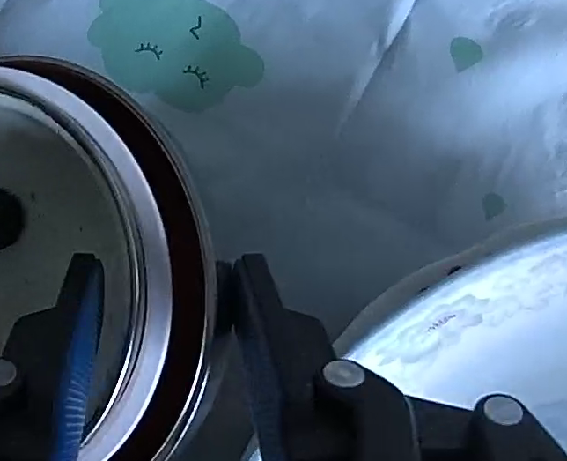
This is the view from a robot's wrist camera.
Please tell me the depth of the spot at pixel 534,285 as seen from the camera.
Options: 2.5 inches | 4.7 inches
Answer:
4.7 inches
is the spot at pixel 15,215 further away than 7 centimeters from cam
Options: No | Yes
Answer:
Yes
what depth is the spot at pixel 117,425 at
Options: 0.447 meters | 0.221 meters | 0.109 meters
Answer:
0.109 meters
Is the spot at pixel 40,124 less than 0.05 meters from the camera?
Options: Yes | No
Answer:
No
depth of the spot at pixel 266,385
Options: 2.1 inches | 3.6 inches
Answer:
3.6 inches
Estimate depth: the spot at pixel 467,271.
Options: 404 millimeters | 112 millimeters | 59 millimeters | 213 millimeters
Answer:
112 millimeters
